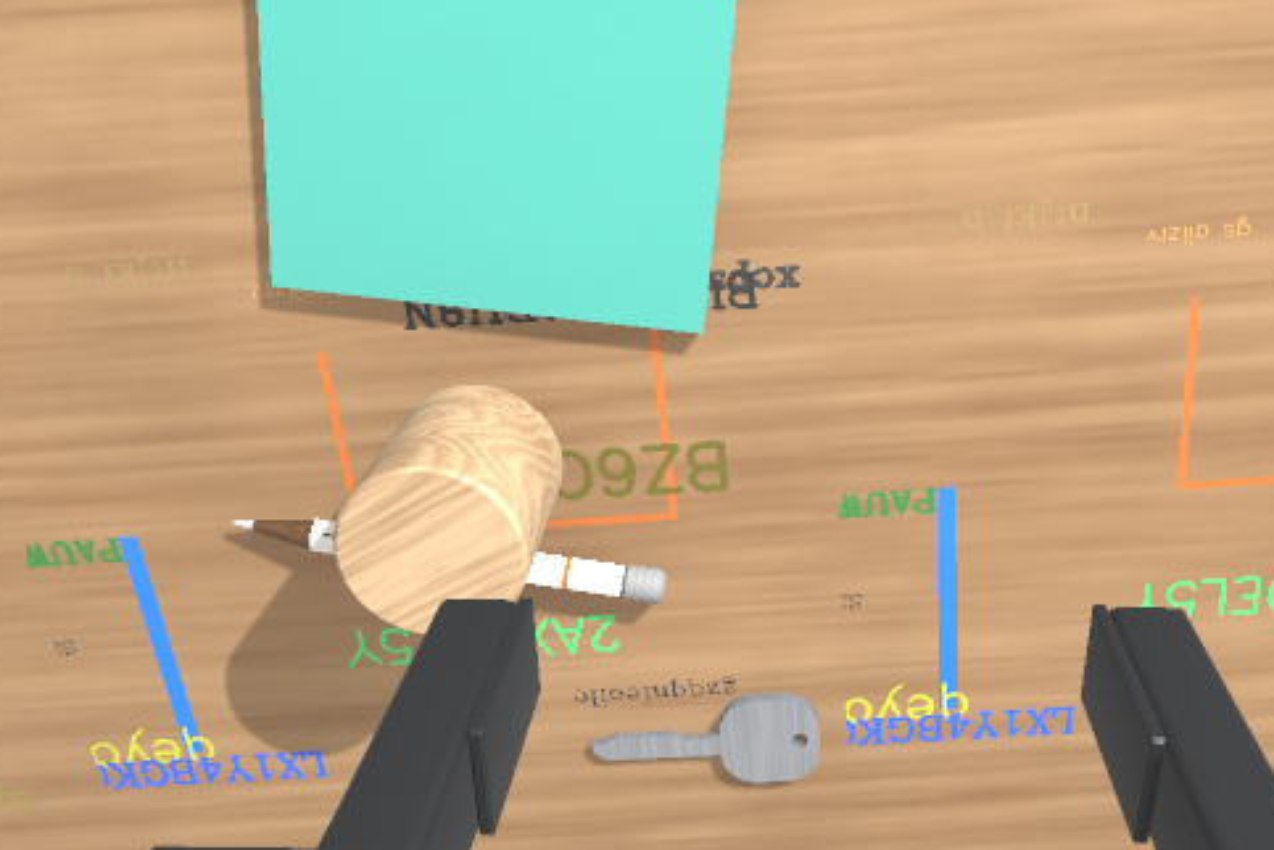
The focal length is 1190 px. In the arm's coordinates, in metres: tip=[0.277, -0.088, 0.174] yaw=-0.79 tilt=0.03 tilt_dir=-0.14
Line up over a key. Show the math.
Key: pixel (739, 740)
Going straight down, the gripper lands at: (793, 367)
Offset right in the picture ≈ -0.013 m
Offset up in the picture ≈ -0.098 m
Picture right, in the arm's axes = (cos(yaw), sin(yaw)) = (cos(-0.79), sin(-0.79)) = (0.704, -0.710)
Picture up, in the arm's axes = (-sin(yaw), cos(yaw)) = (0.710, 0.704)
Move = offset right × picture right + offset up × picture up = -0.013 × (0.704, -0.710) + (-0.098) × (0.710, 0.704) = (-0.079, -0.060) m
Target = tip + move = (0.277, -0.088) + (-0.079, -0.060) = (0.198, -0.148) m
Distance to move = √((-0.079)² + (-0.060)²) = 0.099 m
Lined up to begin with (within 0.02 m)? 0.099 ≥ 0.02, so no
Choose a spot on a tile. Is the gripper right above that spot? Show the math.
Tile: pixel (491, 64)
Going straight down, the gripper lands at: (793, 367)
Offset right in the picture ≈ -0.060 m
Offset up in the picture ≈ 0.065 m
Picture right, in the arm's axes = (cos(yaw), sin(yaw)) = (cos(-0.79), sin(-0.79)) = (0.704, -0.710)
Picture up, in the arm's axes = (-sin(yaw), cos(yaw)) = (0.710, 0.704)
Move = offset right × picture right + offset up × picture up = -0.060 × (0.704, -0.710) + 0.065 × (0.710, 0.704) = (0.004, 0.088) m
Target = tip + move = (0.277, -0.088) + (0.004, 0.088) = (0.281, 0.000) m
Distance to move = √(0.004² + 0.088²) = 0.088 m
Lined up (within 0.02 m)? 0.088 ≥ 0.02, so no
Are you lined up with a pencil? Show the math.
Pencil: pixel (544, 571)
Going straight down, the gripper lands at: (793, 367)
Offset right in the picture ≈ -0.058 m
Offset up in the picture ≈ -0.047 m
Picture right, in the arm's axes = (cos(yaw), sin(yaw)) = (cos(-0.79), sin(-0.79)) = (0.704, -0.710)
Picture up, in the arm's axes = (-sin(yaw), cos(yaw)) = (0.710, 0.704)
Move = offset right × picture right + offset up × picture up = -0.058 × (0.704, -0.710) + (-0.047) × (0.710, 0.704) = (-0.074, 0.008) m
Target = tip + move = (0.277, -0.088) + (-0.074, 0.008) = (0.203, -0.080) m
Distance to move = √((-0.074)² + 0.008²) = 0.074 m
Lined up (within 0.02 m)? 0.074 ≥ 0.02, so no
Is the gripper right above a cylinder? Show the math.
Cylinder: pixel (449, 505)
Going straight down, the gripper lands at: (793, 367)
Offset right in the picture ≈ -0.066 m
Offset up in the picture ≈ -0.012 m
Picture right, in the arm's axes = (cos(yaw), sin(yaw)) = (cos(-0.79), sin(-0.79)) = (0.704, -0.710)
Picture up, in the arm's axes = (-sin(yaw), cos(yaw)) = (0.710, 0.704)
Move = offset right × picture right + offset up × picture up = -0.066 × (0.704, -0.710) + (-0.012) × (0.710, 0.704) = (-0.055, 0.038) m
Target = tip + move = (0.277, -0.088) + (-0.055, 0.038) = (0.222, -0.050) m
Distance to move = √((-0.055)² + 0.038²) = 0.067 m
Lined up (within 0.02 m)? 0.067 ≥ 0.02, so no
